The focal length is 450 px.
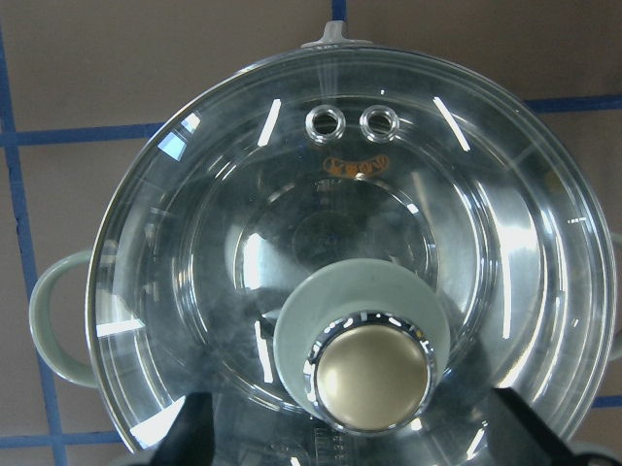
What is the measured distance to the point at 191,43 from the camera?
0.314 meters

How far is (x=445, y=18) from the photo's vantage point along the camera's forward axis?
314 mm

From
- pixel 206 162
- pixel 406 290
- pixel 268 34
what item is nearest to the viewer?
pixel 406 290

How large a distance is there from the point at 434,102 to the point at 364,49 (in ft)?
0.134

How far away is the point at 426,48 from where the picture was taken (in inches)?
12.50

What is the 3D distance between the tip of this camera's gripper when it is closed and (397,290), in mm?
42

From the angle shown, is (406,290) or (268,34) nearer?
(406,290)

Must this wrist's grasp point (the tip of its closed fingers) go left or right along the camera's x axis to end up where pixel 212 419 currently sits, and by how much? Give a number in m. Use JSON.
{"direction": "left", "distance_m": 0.044}

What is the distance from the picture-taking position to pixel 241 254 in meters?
0.292

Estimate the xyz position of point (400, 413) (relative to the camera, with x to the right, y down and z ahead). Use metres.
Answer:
(0.028, 0.062, 0.151)

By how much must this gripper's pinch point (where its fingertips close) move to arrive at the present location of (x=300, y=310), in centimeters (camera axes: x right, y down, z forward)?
(-1.7, -3.0, 0.7)

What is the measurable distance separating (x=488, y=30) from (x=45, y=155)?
330 mm

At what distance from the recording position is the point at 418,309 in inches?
6.54

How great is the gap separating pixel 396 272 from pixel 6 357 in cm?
33.8

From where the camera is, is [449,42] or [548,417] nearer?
[548,417]

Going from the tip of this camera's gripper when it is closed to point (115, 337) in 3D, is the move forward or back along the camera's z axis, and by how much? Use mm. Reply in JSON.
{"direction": "forward", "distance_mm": 50}

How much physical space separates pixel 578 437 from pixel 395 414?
310 millimetres

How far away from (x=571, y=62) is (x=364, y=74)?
0.208 meters

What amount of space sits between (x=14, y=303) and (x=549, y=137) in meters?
0.378

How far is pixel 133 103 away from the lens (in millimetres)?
320

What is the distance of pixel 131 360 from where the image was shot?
215mm

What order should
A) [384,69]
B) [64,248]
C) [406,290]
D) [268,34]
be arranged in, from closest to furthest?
[406,290] → [384,69] → [268,34] → [64,248]

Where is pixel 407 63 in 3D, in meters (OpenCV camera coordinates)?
(0.039, -0.072, 0.194)

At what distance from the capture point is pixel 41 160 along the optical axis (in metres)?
0.325

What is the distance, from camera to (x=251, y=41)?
314 mm

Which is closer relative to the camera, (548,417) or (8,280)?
(548,417)

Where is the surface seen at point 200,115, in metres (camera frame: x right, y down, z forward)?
(-0.050, -0.050, 0.194)
